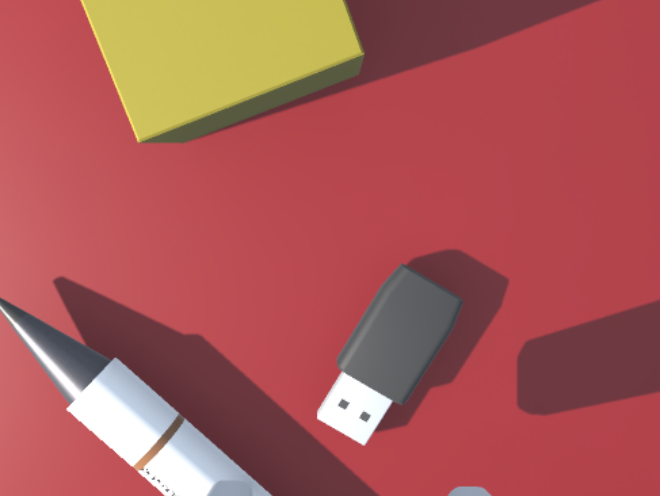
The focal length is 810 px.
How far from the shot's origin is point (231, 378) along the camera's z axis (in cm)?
17.6

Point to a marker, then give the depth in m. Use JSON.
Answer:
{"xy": [184, 462], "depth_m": 0.164}

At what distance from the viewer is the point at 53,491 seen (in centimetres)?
17.9

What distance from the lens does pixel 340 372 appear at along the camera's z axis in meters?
0.17

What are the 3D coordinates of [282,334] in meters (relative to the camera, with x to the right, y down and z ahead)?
(-0.010, 0.019, 0.174)

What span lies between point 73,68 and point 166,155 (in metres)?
0.03

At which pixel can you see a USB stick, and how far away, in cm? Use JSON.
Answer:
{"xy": [389, 351], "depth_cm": 16.6}

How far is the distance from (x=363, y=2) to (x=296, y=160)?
0.04 metres

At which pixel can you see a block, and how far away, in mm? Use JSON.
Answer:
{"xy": [214, 33], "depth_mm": 128}

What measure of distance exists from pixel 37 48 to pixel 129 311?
0.191 ft

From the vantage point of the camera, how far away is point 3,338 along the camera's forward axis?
175mm

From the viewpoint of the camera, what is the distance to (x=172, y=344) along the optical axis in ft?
0.57

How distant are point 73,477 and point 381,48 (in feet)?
0.38

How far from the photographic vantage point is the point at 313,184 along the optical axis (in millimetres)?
170

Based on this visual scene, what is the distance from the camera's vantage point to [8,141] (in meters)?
0.17

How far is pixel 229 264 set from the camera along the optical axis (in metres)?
0.17

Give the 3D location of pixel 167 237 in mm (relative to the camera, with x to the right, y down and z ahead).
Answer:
(-35, -2, 172)
